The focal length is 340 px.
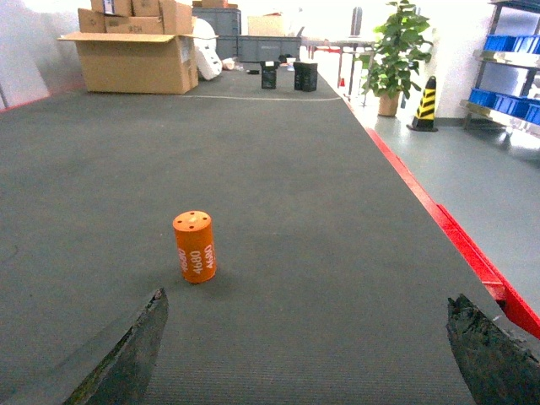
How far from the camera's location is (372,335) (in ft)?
1.150

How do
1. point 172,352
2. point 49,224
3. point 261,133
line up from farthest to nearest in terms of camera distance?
point 261,133, point 49,224, point 172,352

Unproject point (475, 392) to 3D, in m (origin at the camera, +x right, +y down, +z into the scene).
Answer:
(0.054, 0.049, 0.090)

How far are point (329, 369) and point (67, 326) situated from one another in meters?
0.274

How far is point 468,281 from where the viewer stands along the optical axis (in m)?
0.426

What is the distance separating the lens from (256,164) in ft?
2.573

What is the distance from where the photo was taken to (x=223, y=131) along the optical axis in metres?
1.022

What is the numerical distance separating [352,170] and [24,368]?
65.3 cm

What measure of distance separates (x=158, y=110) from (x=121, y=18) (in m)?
0.523

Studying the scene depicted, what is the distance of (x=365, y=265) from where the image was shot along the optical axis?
1.481 feet

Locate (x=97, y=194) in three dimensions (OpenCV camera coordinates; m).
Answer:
(-0.333, -0.029, 0.631)

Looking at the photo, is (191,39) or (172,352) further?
(191,39)

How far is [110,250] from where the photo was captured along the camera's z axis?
1.561ft

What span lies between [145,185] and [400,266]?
1.631 ft

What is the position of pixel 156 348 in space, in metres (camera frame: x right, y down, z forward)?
(-0.033, 0.039, 0.095)

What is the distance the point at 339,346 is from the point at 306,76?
153.7 centimetres

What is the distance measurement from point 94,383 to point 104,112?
1330 millimetres

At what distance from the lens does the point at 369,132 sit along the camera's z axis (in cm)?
103.3

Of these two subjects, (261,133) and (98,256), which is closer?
(98,256)

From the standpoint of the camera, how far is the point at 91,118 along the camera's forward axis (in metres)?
1.125

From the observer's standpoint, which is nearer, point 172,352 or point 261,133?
point 172,352

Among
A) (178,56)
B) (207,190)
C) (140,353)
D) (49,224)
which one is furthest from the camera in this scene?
(178,56)

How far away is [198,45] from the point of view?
1861mm
